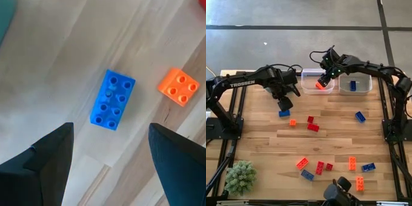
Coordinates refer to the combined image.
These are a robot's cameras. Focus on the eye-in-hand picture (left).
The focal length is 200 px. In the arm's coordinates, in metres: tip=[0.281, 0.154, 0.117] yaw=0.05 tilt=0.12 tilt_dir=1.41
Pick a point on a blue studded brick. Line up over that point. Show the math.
Blue studded brick: at (113, 100)
Going straight down, the gripper lands at: (104, 93)
Error right in the picture ~ 0.010 m
Error up in the picture ~ -0.007 m
Picture right, in the arm's axes = (cos(yaw), sin(yaw)) = (cos(0.05), sin(0.05)) = (0.999, 0.050)
Picture up, in the arm's axes = (-sin(yaw), cos(yaw)) = (-0.050, 0.999)
Move = error right * picture right + error up * picture up = 0.010 * (0.999, 0.050) + (-0.007) * (-0.050, 0.999) = (0.010, -0.006) m
Target = tip + move = (0.281, 0.154) + (0.010, -0.006) = (0.291, 0.148) m
Distance to move = sqrt(0.010**2 + (-0.006)**2) = 0.012 m
Lined up to begin with (within 0.02 m)? 0.012 < 0.02, so yes
